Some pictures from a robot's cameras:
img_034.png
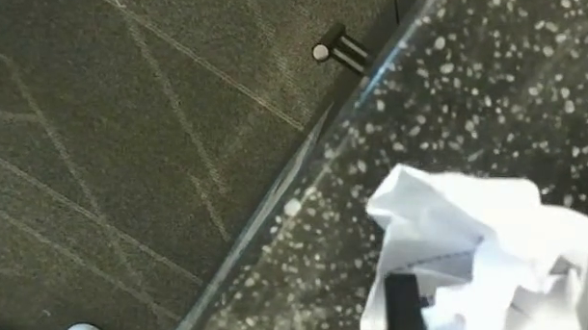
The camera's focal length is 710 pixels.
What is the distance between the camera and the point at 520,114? 0.163 m.
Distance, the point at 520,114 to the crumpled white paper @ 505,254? 0.036 m.
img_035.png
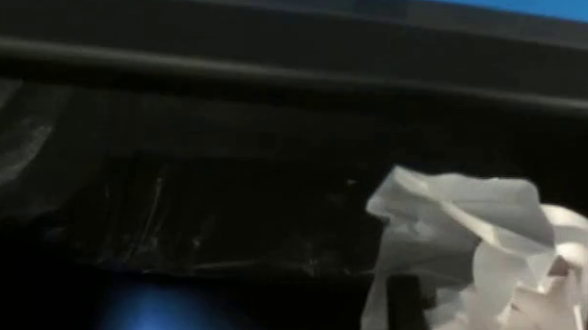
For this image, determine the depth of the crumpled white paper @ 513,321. 0.142 m.
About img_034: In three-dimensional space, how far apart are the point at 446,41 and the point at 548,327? 0.067 m.
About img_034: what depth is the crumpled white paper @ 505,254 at 0.146 m.
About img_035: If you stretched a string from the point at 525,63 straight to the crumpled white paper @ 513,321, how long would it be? 0.065 m.
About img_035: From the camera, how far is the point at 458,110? 0.173 m.
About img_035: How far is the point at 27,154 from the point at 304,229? 0.267 m.
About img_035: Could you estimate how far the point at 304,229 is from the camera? 0.554 m.
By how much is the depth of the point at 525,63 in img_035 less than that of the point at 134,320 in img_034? 0.988 m.
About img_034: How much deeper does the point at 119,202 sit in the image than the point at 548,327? 0.968 m.
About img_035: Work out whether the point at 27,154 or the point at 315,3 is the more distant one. The point at 27,154.
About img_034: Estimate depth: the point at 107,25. 1.040 m.
